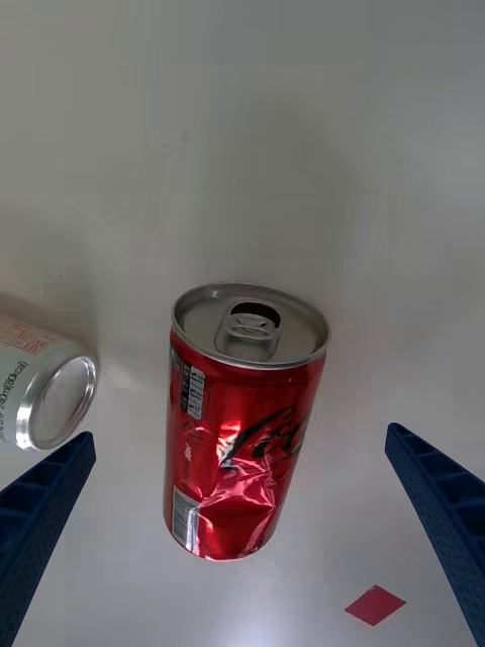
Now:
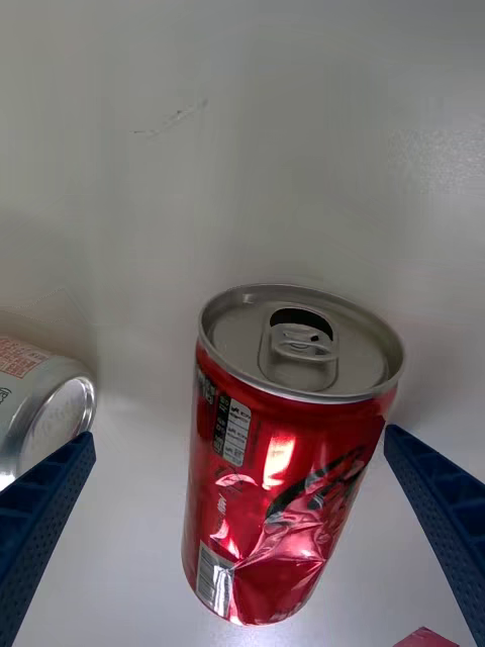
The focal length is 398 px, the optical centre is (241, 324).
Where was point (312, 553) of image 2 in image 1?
[263, 498]
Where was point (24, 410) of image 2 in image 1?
[36, 382]
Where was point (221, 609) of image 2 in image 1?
[191, 544]
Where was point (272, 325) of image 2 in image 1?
[231, 314]
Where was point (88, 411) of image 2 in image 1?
[90, 386]
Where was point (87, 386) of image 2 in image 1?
[89, 365]
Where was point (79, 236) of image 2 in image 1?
[83, 238]
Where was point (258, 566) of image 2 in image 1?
[218, 506]
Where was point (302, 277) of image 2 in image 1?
[264, 278]
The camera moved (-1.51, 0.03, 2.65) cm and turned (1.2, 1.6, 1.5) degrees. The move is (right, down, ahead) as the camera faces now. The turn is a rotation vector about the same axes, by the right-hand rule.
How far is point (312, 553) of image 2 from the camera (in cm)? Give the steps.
In image 1: (263, 498)
Lens distortion: small
Corrected for the turn = (263, 498) rotated by (-1.2, -1.6, -1.5) degrees = (257, 507)
Shift in x = 257 − 312 = -55 px
Pixels from centre = 257 − 241 = 16 px
Depth = (focal length × move right − pixels from centre × move ahead) ÷ shift = (398 × (-1.51) − 16 × 2.65) ÷ (-55) = (-600.98 − 42.4) ÷ (-55) = -643.38 ÷ (-55) = 11.7 cm
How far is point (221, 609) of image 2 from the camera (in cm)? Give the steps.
In image 1: (191, 544)
Lens distortion: small
Corrected for the turn = (191, 544) rotated by (-1.2, -1.6, -1.5) degrees = (185, 557)
Shift in y = 557 − 609 = -52 px
Pixels from centre = 557 − 324 = 233 px
Depth = (focal length × move down − pixels from centre × move ahead) ÷ shift = (398 × 0.03 − 233 × 2.65) ÷ (-52) = (11.94 − 617.45) ÷ (-52) = -605.51 ÷ (-52) = 11.6 cm
